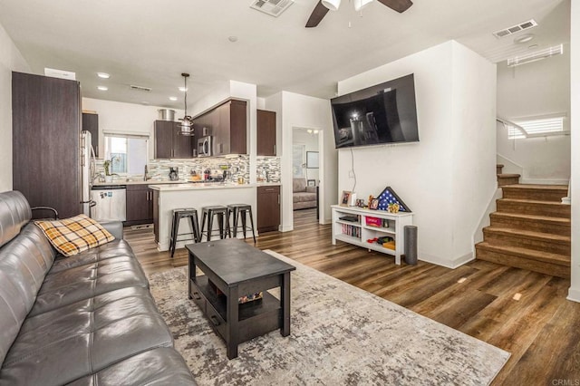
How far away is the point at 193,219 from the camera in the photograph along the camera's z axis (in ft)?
14.1

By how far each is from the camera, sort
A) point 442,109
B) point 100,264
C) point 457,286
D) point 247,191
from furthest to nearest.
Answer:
point 247,191, point 442,109, point 457,286, point 100,264

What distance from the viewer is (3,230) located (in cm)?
176

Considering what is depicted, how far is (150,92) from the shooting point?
5.85 m

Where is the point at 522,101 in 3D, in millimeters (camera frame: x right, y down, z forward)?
(4337, -1699, 5254)

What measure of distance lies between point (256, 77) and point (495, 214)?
4.43 meters

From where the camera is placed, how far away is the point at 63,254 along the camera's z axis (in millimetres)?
2424

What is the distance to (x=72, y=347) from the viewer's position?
1166mm

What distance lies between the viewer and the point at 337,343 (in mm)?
1965

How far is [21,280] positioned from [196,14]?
9.13ft

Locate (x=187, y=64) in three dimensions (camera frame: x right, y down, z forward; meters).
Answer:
(-1.60, -1.99, 4.38)

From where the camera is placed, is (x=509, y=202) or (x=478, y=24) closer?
(x=478, y=24)

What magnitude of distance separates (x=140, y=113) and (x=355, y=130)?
5423mm

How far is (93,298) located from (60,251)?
3.65 feet

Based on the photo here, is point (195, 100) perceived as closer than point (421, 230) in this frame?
No

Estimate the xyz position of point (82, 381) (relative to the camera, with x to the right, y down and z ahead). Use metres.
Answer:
(-0.74, 0.67, 1.00)

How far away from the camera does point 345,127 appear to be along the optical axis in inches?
179

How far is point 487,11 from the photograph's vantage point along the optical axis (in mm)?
2902

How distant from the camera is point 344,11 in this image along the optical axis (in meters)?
2.91

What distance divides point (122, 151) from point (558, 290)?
26.7 feet

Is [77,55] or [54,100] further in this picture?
[77,55]

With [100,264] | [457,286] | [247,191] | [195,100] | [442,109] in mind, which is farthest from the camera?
[195,100]

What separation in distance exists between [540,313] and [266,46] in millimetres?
4074
